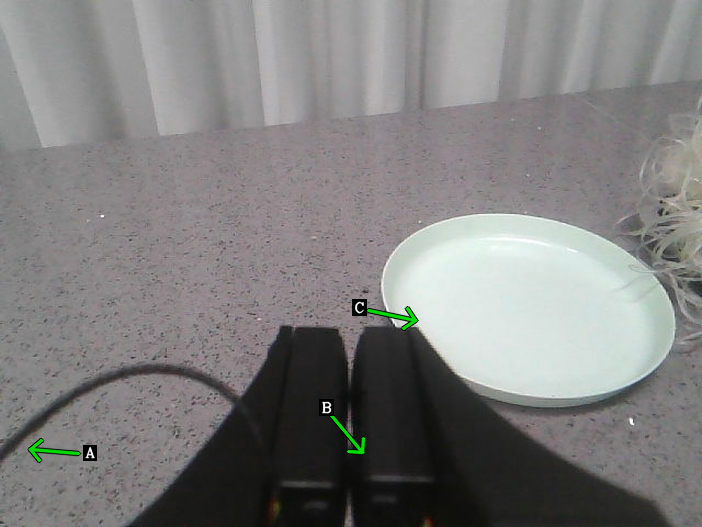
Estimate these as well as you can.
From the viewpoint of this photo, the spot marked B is eight centimetres away.
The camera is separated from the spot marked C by thirty-six centimetres.
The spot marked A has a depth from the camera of twenty-nine centimetres.
